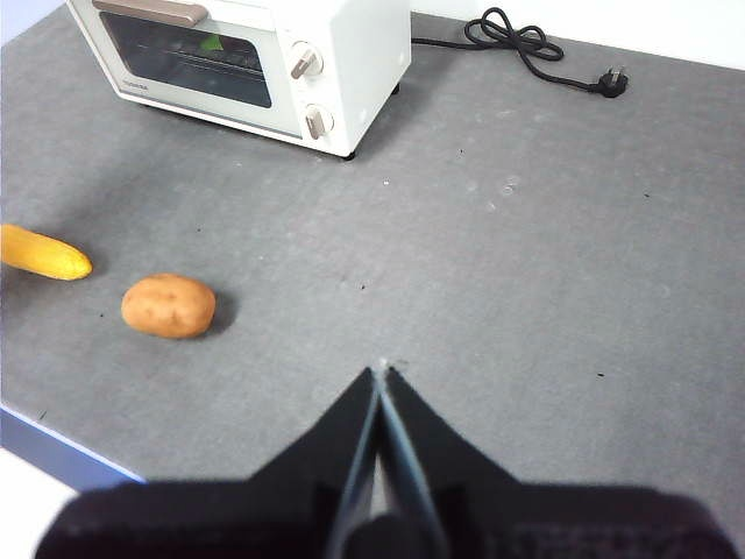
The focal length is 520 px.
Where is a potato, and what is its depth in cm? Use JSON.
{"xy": [167, 305], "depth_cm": 50.2}
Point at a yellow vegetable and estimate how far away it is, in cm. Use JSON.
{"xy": [29, 250], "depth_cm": 57.0}
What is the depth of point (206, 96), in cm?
66.5
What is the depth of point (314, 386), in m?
0.50
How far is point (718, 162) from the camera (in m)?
0.64
